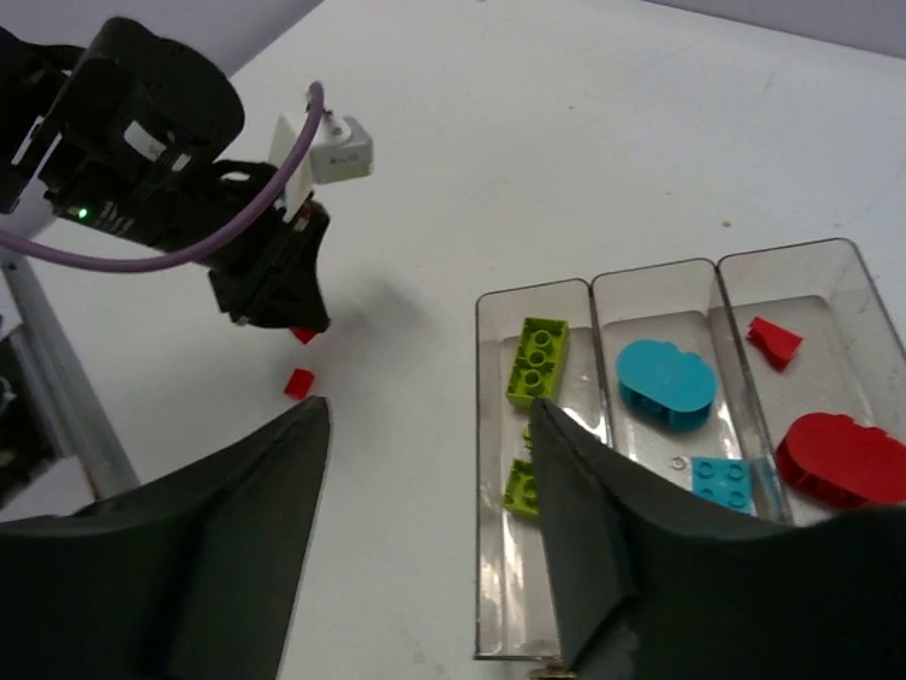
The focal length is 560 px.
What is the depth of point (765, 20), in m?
0.53
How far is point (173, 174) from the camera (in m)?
0.29
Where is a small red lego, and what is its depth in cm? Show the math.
Location: (775, 340)
Endpoints: (747, 333), (794, 356)
Span in pixels = sqrt((794 - 747)^2 + (356 - 333)^2) = 52 px
Actual span: about 3.2 cm
Distance = focal length * actual span / span in pixels = 560 * 3.2 / 52 = 34.5 cm
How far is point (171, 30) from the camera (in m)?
0.76
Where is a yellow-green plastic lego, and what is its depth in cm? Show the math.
Location: (540, 361)
Endpoints: (528, 406), (550, 318)
Span in pixels = sqrt((550 - 528)^2 + (406 - 318)^2) = 91 px
Actual span: about 6.7 cm
Distance = focal length * actual span / span in pixels = 560 * 6.7 / 91 = 41.2 cm
